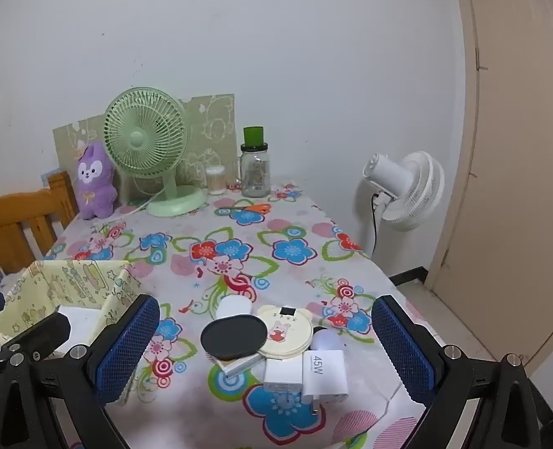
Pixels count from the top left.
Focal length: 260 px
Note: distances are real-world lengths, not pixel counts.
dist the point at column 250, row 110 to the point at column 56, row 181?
653 millimeters
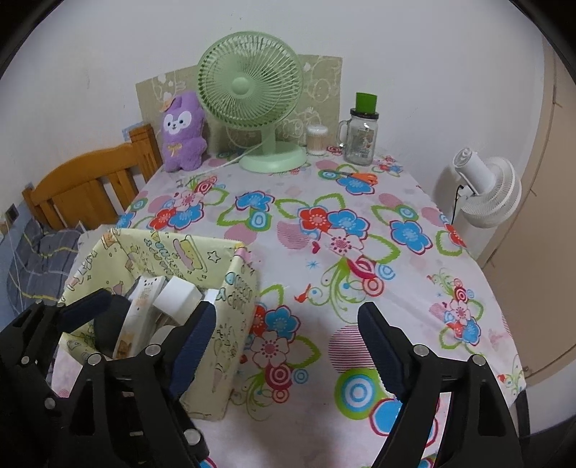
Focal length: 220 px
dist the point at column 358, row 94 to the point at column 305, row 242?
386 millimeters
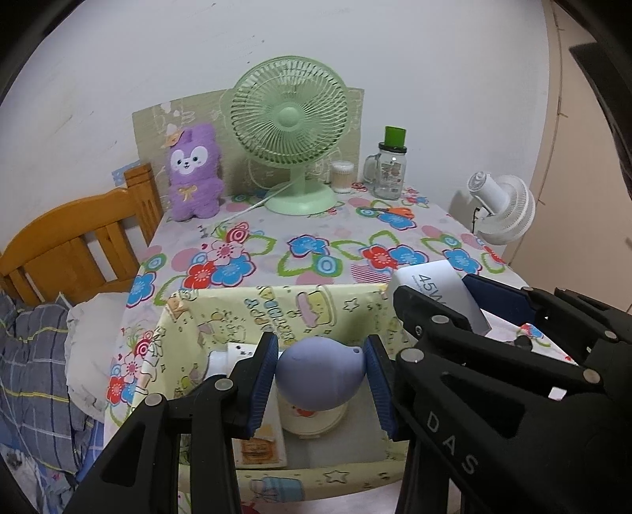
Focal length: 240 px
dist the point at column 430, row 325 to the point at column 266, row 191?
596 millimeters
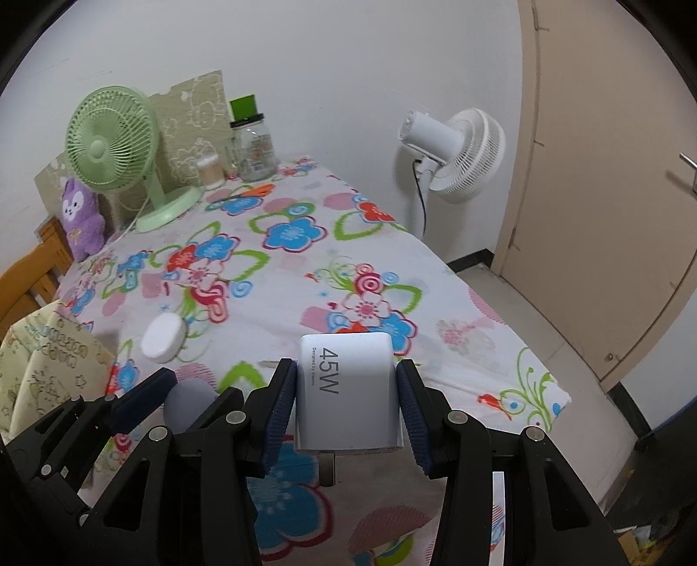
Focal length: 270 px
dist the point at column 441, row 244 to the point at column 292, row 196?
842 millimeters
